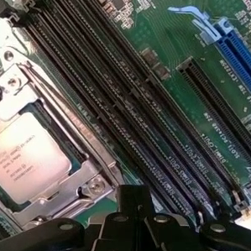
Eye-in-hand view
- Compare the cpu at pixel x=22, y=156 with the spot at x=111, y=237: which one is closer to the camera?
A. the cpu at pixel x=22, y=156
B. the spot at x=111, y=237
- B
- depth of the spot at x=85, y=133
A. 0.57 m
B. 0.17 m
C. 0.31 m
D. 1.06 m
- B
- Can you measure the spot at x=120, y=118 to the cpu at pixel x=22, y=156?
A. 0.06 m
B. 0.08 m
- A
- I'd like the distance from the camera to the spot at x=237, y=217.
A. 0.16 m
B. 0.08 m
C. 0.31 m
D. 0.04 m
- A
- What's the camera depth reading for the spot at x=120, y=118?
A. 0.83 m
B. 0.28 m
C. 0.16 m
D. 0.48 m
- C
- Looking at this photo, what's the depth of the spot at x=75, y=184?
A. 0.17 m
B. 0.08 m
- A
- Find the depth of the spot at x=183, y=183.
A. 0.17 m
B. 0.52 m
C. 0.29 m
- A
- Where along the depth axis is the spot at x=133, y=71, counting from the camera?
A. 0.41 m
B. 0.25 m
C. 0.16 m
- C
